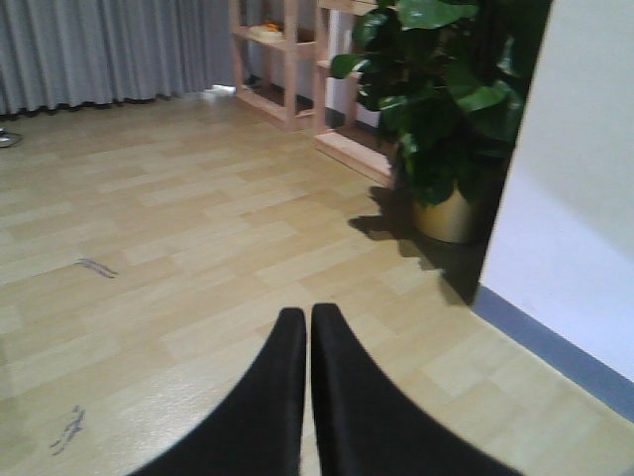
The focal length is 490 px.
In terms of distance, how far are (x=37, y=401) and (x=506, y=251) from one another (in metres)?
1.285

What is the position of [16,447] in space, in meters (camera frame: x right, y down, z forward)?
(-0.631, 0.498, 1.074)

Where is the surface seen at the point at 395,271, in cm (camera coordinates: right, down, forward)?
(31.5, 18.6, 173.6)

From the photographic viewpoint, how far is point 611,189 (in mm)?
1128

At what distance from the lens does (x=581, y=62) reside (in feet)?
3.624

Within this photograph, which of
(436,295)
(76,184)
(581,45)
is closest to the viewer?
(581,45)

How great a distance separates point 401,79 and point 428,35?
20.5 centimetres

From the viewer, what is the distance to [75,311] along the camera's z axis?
146.6 cm

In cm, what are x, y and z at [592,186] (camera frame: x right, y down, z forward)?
(67.1, -7.5, 116.2)

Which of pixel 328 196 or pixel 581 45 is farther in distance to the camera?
pixel 328 196

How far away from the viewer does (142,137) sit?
8.901 ft

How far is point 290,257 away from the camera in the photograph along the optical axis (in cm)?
177.3

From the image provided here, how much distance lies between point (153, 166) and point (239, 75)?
1.146 metres

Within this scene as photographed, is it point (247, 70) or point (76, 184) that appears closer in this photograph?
point (76, 184)

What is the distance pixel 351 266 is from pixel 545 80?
86.1 centimetres

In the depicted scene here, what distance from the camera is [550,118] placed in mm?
1198

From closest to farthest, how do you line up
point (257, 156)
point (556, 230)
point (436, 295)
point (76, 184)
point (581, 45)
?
point (581, 45), point (556, 230), point (436, 295), point (76, 184), point (257, 156)

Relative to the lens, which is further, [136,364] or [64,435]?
[136,364]

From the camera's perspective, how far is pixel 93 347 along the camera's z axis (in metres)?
1.347

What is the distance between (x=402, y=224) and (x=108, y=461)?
4.455 ft

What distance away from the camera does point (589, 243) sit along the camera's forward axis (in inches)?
47.41

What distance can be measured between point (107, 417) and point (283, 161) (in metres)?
1.614

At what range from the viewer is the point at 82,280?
5.246 ft
